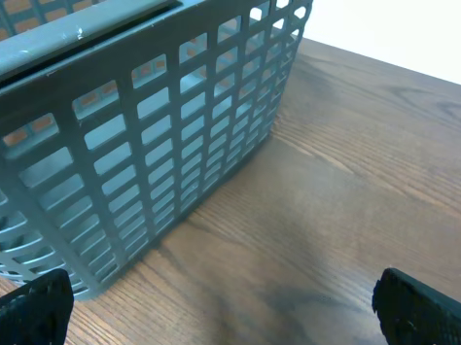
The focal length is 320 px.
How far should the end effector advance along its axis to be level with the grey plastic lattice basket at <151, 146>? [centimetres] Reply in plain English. The grey plastic lattice basket at <151, 146> lies ahead of the gripper tips, along the gripper axis, by 13.7 centimetres.
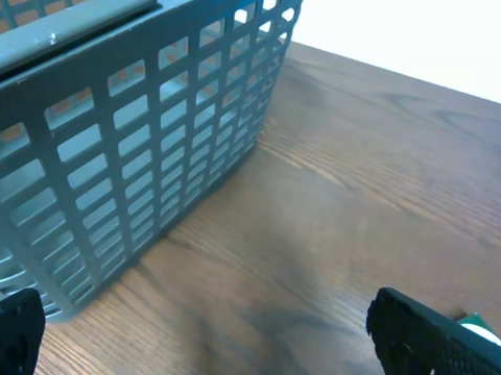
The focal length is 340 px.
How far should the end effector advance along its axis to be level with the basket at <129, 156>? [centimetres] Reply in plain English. The basket at <129, 156> lies ahead of the gripper tips, along the gripper axis, by 13.8 centimetres.
